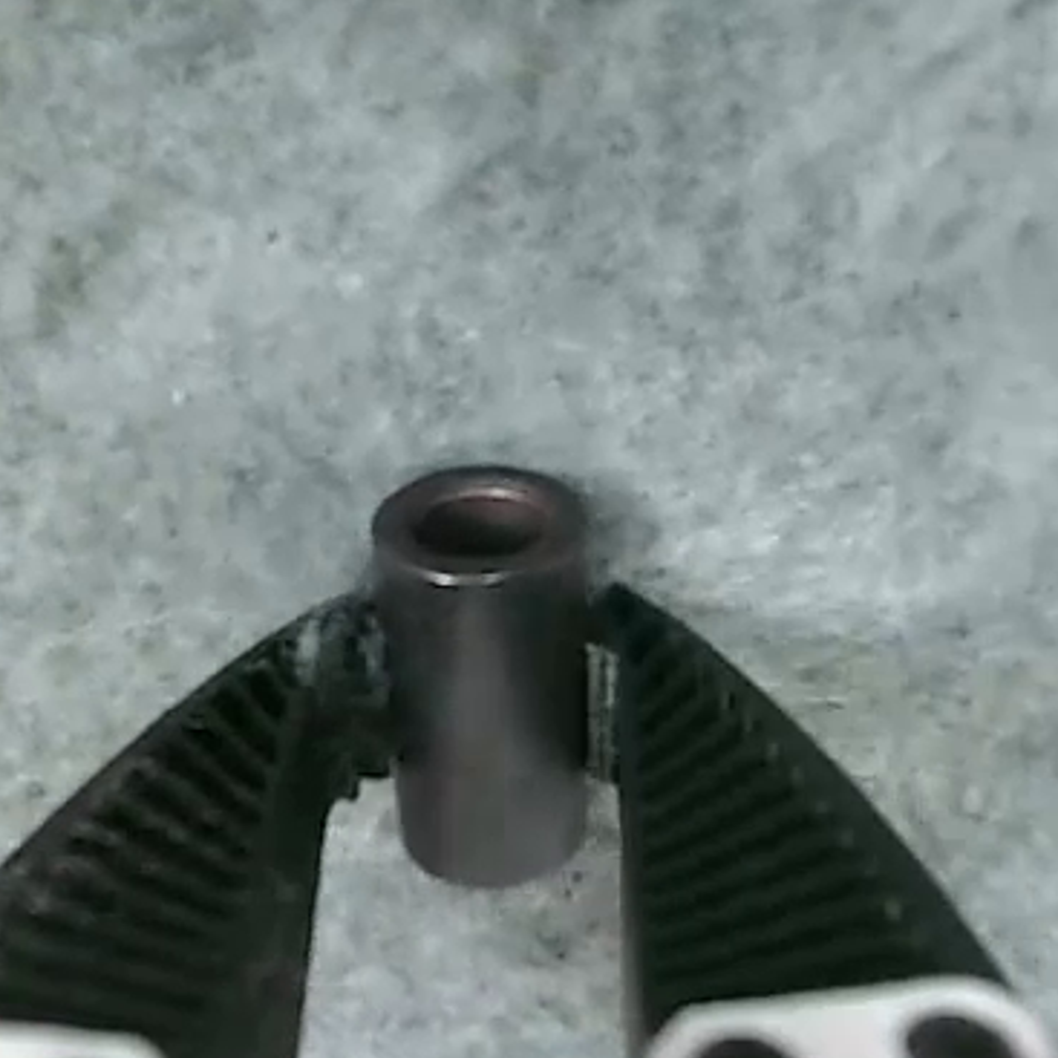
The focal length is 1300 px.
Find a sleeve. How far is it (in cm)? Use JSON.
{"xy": [482, 687], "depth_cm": 10.6}
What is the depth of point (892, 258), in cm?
10.2
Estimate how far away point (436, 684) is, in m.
0.107
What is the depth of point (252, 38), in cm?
9.6
